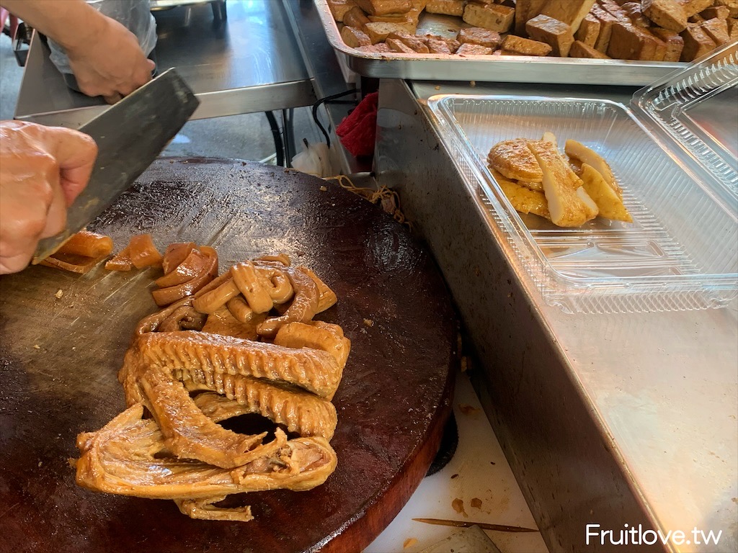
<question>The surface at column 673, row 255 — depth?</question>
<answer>That's 56.1 cm.</answer>
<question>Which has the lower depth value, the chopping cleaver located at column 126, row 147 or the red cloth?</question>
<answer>the chopping cleaver</answer>
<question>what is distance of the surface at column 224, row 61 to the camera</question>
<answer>102.8 cm from the camera.</answer>
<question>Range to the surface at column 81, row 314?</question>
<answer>Estimated at 56.8 cm.</answer>
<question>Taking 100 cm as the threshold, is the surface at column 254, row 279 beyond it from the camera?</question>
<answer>no</answer>
